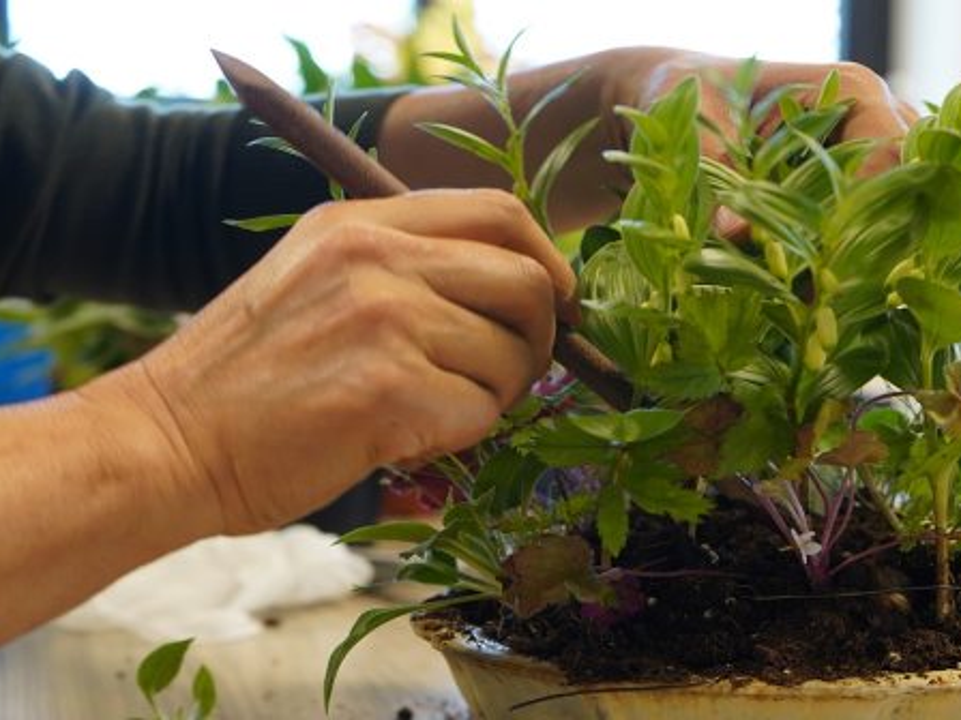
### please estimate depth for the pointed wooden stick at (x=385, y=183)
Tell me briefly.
The pointed wooden stick at (x=385, y=183) is at a depth of 78.3 centimeters.

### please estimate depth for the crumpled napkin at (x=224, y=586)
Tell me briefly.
The crumpled napkin at (x=224, y=586) is at a depth of 123.0 centimeters.

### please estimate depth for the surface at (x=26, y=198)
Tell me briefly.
The surface at (x=26, y=198) is at a depth of 121.4 centimeters.

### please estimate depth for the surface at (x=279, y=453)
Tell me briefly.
The surface at (x=279, y=453) is at a depth of 74.0 centimeters.

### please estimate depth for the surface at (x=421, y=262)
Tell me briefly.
The surface at (x=421, y=262) is at a depth of 74.1 centimeters.

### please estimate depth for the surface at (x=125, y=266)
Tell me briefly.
The surface at (x=125, y=266) is at a depth of 124.2 centimeters.

